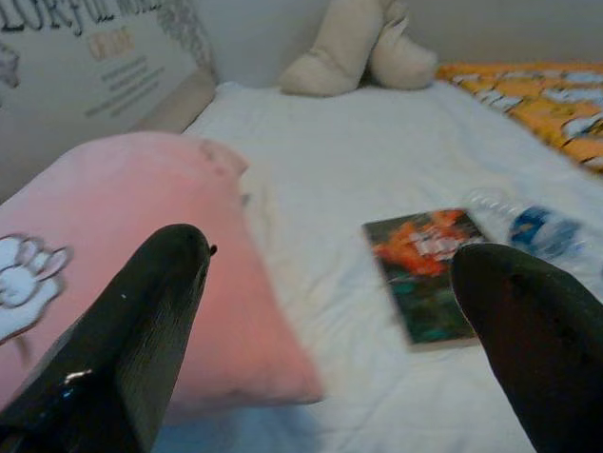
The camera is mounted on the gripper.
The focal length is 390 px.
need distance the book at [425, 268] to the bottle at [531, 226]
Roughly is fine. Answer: 0.13 m.
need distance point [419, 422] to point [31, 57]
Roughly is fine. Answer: 0.67 m.
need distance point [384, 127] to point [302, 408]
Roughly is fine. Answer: 0.72 m.
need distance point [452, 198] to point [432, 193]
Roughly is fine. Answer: 0.03 m.
